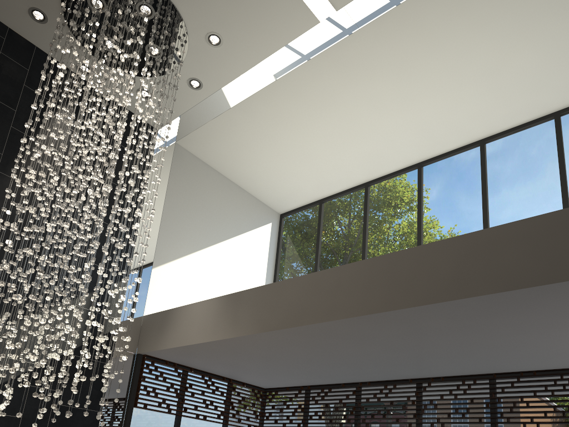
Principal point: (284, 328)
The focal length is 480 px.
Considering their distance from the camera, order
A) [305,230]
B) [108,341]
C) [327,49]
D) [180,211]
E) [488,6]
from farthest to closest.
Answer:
[305,230]
[180,211]
[108,341]
[327,49]
[488,6]

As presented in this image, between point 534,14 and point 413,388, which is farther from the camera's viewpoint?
point 413,388

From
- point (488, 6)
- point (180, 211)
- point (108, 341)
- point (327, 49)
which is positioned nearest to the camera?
point (488, 6)

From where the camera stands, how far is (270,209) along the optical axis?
831cm

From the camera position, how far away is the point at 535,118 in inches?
230

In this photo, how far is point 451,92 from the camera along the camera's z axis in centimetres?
558

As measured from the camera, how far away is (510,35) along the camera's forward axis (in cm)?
482

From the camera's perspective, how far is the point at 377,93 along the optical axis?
18.6 feet

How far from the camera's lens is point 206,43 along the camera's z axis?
5.23 m

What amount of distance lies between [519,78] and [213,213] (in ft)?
14.1

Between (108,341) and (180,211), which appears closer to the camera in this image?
(108,341)

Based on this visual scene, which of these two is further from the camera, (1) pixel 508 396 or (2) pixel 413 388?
(2) pixel 413 388

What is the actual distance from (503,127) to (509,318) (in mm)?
3598

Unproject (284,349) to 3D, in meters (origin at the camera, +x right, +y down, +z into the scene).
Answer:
(0.00, 0.23, 5.11)

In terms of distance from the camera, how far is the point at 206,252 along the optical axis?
704 cm

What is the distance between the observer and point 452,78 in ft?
17.7

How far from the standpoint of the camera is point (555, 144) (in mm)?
5625

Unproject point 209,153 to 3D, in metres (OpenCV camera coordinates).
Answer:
(-1.10, -2.57, 7.05)

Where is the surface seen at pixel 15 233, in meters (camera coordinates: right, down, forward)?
(-2.09, -0.74, 3.73)

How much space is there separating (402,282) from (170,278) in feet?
12.2

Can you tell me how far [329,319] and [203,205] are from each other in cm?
385

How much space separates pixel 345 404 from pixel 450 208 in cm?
294

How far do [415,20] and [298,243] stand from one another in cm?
379
